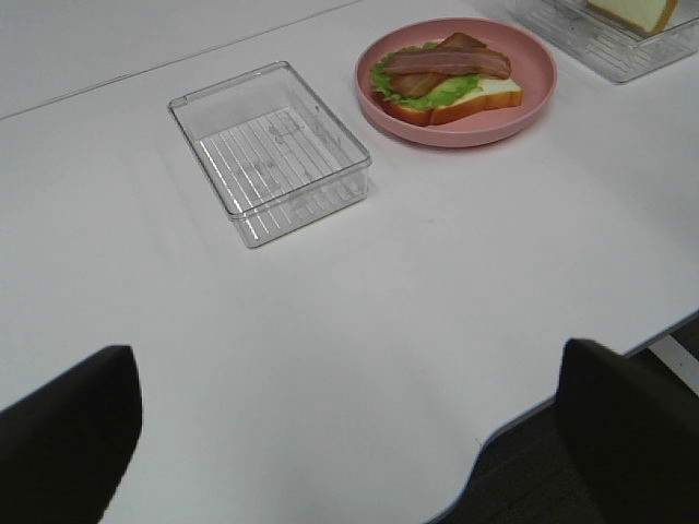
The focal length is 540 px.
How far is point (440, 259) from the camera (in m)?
0.448
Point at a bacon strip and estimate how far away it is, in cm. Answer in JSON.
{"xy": [440, 60], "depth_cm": 57.1}
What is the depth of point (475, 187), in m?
0.499
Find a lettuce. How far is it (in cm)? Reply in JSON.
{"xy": [454, 86], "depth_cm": 55.3}
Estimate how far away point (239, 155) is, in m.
0.555
